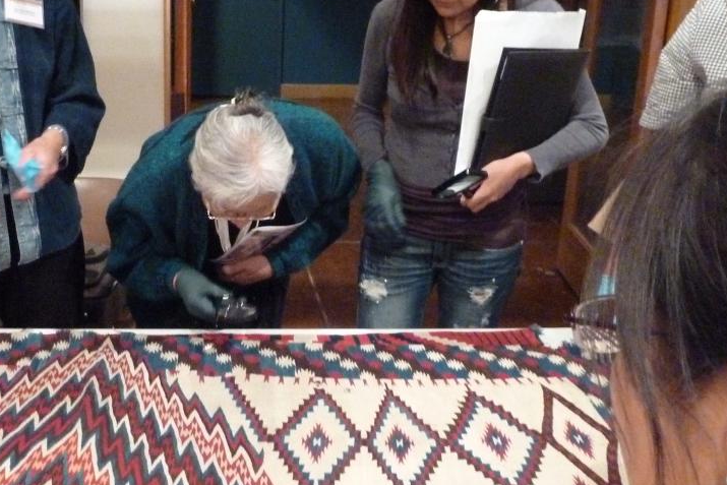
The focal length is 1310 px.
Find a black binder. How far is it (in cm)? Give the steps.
Pixel: (529, 100)
Edges: (475, 167), (570, 50)
Apparent size = sqrt((570 - 475)**2 + (167 - 50)**2) = 151 px
Real size ~ 25.2 cm
Depth = focal length * real size / apparent size = 1310 * 25.2 / 151 = 218.6 cm
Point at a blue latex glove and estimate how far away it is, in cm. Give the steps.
Pixel: (383, 206)
Edges: (377, 161), (389, 248)
Apparent size = sqrt((389 - 377)**2 + (248 - 161)**2) = 88 px
Real size ~ 15.4 cm
Depth = focal length * real size / apparent size = 1310 * 15.4 / 88 = 229.2 cm
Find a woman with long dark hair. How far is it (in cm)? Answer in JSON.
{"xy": [430, 128], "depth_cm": 224.3}
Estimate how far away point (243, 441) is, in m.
1.82
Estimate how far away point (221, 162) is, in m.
2.15
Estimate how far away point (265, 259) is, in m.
2.32
